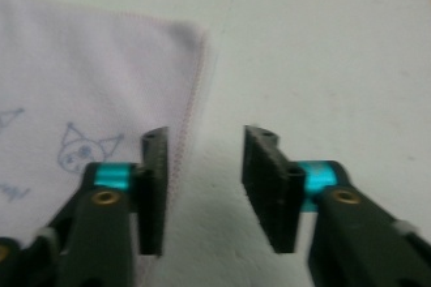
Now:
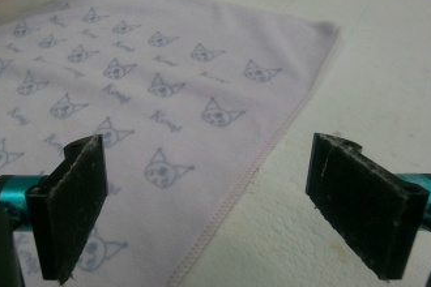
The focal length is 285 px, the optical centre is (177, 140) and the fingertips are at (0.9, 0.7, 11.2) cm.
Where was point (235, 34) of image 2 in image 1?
[42, 66]
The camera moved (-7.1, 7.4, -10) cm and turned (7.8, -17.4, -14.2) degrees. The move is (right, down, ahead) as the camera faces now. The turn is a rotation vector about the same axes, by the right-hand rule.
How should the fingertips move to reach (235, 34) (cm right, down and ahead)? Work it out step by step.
Match in image 1: (42, 66)
Lens distortion: small
Without the rotation = (42, 66) rotated by (-7.8, 17.4, 14.2) degrees = (154, 93)
Parallax in x = 154 - 235 = -81 px
Pixels from centre = 154 - 177 = -23 px
Depth = (focal length × move right - pixels from centre × move ahead) / parallax = (285 × (-7.1) - (-23) × (-10)) / (-81) = (-2023.5 - 230) / (-81) = -2253.5 / (-81) = 27.8 cm
Right of the camera = (x - centre x) × depth / focal length = (235 - 177) × 27.8 / 285 = 5.7 cm
Down from the camera = (y - centre y) × depth / focal length = (34 - 140) × 27.8 / 285 = -10.3 cm
From the fingertips = (right, down, depth) - fingertips = (5.7, -10.3, 27.8) - (0.9, 0.7, 11.2) = (4.8, -11.0, 16.6) cm
Would the fingertips close on that exact spot? no
